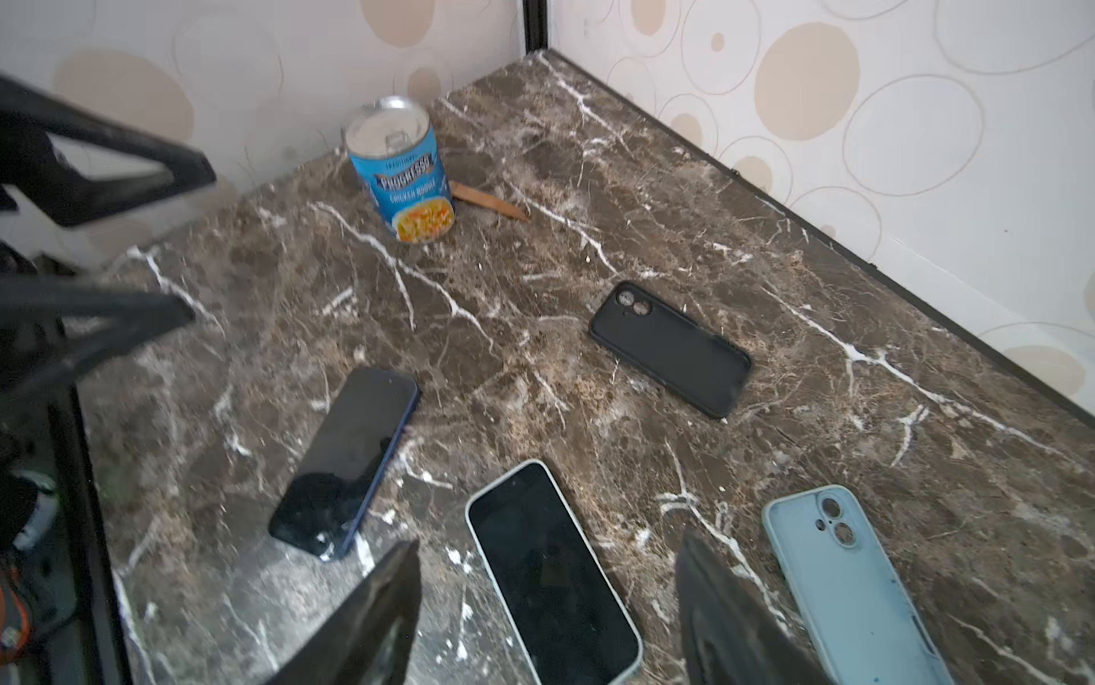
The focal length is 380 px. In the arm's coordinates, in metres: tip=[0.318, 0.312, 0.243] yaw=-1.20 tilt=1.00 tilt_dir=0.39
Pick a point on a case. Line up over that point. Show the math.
Case: at (659, 341)
Where the gripper would land: (551, 573)
Error right in the picture ~ 0.109 m
Error up in the picture ~ 0.185 m
Picture right, in the arm's axes = (cos(yaw), sin(yaw)) = (cos(-1.20), sin(-1.20)) = (0.362, -0.932)
Picture up, in the arm's axes = (-sin(yaw), cos(yaw)) = (0.932, 0.362)
Move = error right * picture right + error up * picture up = 0.109 * (0.362, -0.932) + 0.185 * (0.932, 0.362) = (0.212, -0.035) m
Target = tip + move = (0.318, 0.312) + (0.212, -0.035) = (0.530, 0.277) m
Length of the move = sqrt(0.212**2 + (-0.035)**2) = 0.215 m
Lined up before the move (within 0.02 m)? 0.215 >= 0.02, so no
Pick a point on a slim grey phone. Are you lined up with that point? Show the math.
Slim grey phone: at (579, 638)
Where the gripper would land: (551, 573)
Error right in the picture ~ 0.020 m
Error up in the picture ~ -0.038 m
Picture right, in the arm's axes = (cos(yaw), sin(yaw)) = (cos(-1.20), sin(-1.20)) = (0.362, -0.932)
Picture up, in the arm's axes = (-sin(yaw), cos(yaw)) = (0.932, 0.362)
Move = error right * picture right + error up * picture up = 0.020 * (0.362, -0.932) + (-0.038) * (0.932, 0.362) = (-0.028, -0.032) m
Target = tip + move = (0.318, 0.312) + (-0.028, -0.032) = (0.290, 0.280) m
Length of the move = sqrt((-0.028)**2 + (-0.032)**2) = 0.043 m
Lined up (within 0.02 m)? 0.043 >= 0.02, so no
